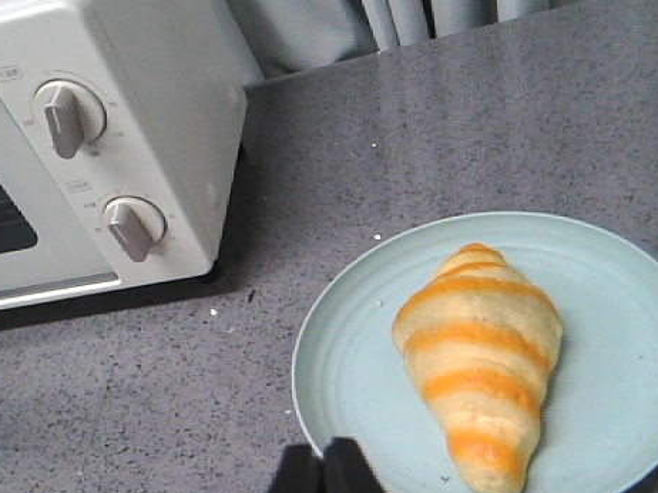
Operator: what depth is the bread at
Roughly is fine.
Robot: about 0.33 m
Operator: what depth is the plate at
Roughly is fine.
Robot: about 0.34 m
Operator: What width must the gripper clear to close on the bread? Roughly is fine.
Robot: about 0.07 m
